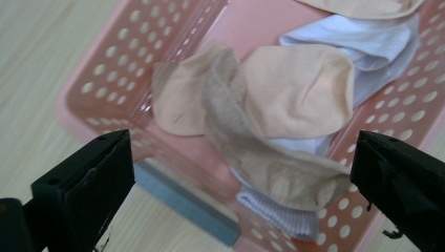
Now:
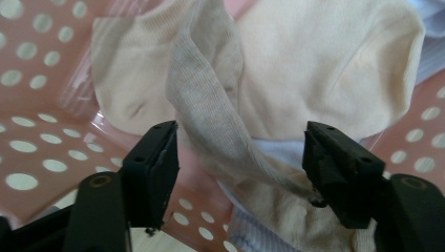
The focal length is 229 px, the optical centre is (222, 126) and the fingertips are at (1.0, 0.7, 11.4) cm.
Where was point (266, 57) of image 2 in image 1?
[260, 84]
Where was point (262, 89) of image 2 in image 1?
[258, 104]
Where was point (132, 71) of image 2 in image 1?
[175, 94]
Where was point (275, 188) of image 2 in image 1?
[268, 167]
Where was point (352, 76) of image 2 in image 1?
[314, 94]
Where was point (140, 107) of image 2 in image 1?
[179, 117]
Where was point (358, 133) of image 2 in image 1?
[322, 132]
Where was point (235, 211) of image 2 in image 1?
[242, 188]
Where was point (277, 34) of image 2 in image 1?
[266, 70]
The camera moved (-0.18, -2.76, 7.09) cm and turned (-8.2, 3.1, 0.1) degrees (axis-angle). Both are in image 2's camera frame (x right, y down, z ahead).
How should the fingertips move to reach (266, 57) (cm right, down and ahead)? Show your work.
Same point in image 1: (260, 84)
Lens distortion: small
Without the rotation = (260, 84) rotated by (8.2, -3.1, -0.1) degrees = (248, 49)
Shift in x = 248 - 266 = -18 px
Pixels from centre = 248 - 222 = 26 px
Depth = (focal length · move right - pixels from centre · move ahead) / shift = (229 · (-0.18) - 26 · 7.09) / (-18) = (-41.22 - 184.34) / (-18) = -225.56 / (-18) = 12.5 cm
Right of the camera = (x - centre x) · depth / focal length = (266 - 222) · 12.5 / 229 = 2.4 cm
Down from the camera = (y - centre y) · depth / focal length = (57 - 126) · 12.5 / 229 = -3.8 cm
From the fingertips = (right, down, depth) - fingertips = (2.4, -3.8, 12.5) - (1.0, 0.7, 11.4) = (1.4, -4.5, 1.1) cm
Is that point where the fingertips would close? no
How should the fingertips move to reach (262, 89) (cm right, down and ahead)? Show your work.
Same point in image 1: (258, 104)
Lens distortion: small
Without the rotation = (258, 104) rotated by (8.2, -3.1, -0.1) degrees = (246, 70)
Shift in y = 70 - 89 = -19 px
Pixels from centre = 70 - 126 = -56 px
Depth = (focal length · move down - pixels from centre · move ahead) / shift = (229 · (-2.76) - (-56) · 7.09) / (-19) = (-632.04 - (-397.04)) / (-19) = -235 / (-19) = 12.4 cm
Right of the camera = (x - centre x) · depth / focal length = (262 - 222) · 12.4 / 229 = 2.2 cm
Down from the camera = (y - centre y) · depth / focal length = (89 - 126) · 12.4 / 229 = -2.0 cm
From the fingertips = (right, down, depth) - fingertips = (2.2, -2.0, 12.4) - (1.0, 0.7, 11.4) = (1.2, -2.7, 1.0) cm
Is that point where the fingertips would close? no
